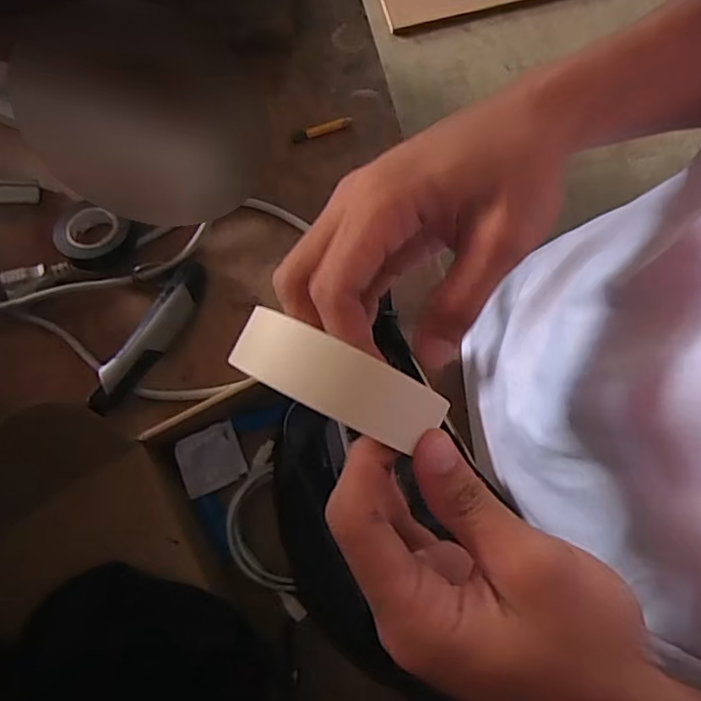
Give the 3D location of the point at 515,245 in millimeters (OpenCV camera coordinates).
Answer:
(66, -42, 233)

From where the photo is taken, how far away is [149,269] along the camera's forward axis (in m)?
0.50

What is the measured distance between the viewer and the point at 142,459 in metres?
0.41

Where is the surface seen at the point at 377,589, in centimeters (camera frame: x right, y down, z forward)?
(0.9, 8.0, 19.6)

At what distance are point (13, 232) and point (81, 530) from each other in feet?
0.94

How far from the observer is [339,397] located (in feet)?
0.65

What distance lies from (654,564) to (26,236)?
550mm

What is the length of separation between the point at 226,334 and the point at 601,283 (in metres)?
0.30

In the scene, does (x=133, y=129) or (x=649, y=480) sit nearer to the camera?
(x=649, y=480)

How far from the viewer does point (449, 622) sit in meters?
0.19

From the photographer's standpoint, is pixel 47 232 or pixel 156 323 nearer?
pixel 156 323

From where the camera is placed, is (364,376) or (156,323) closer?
(364,376)

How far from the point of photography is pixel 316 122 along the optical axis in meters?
0.55

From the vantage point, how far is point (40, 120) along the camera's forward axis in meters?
0.54

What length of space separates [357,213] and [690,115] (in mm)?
188

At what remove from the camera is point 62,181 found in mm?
580

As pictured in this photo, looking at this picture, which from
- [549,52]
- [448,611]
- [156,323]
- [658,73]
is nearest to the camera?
[448,611]

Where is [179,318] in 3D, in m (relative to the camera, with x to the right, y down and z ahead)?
(-0.144, -0.027, 0.490)

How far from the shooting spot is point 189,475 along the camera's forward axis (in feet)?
1.49

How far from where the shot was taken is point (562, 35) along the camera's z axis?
1.60 m

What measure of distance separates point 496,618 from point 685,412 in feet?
0.39

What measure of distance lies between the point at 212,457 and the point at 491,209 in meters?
0.32

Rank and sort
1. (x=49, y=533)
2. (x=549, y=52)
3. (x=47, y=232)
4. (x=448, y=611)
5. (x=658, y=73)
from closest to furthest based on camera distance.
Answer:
1. (x=448, y=611)
2. (x=658, y=73)
3. (x=49, y=533)
4. (x=47, y=232)
5. (x=549, y=52)
